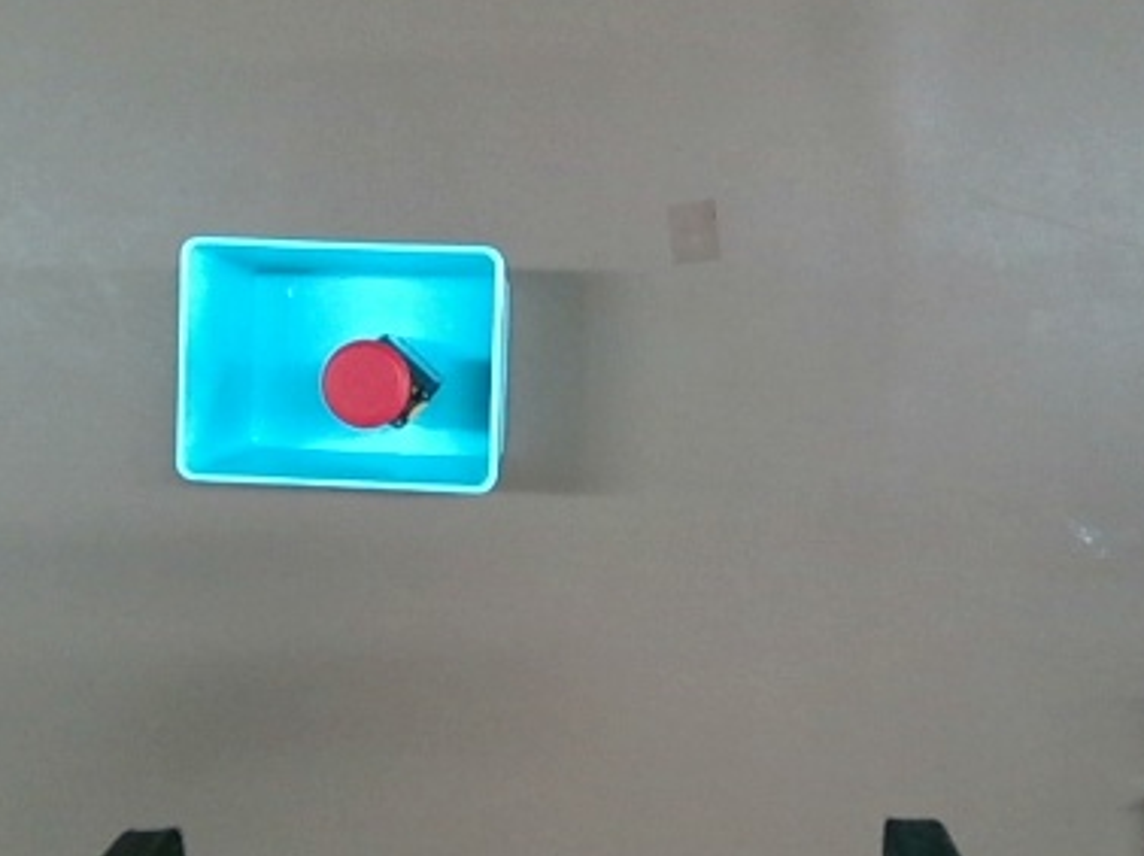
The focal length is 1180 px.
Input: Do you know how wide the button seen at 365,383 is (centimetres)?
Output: 4.2
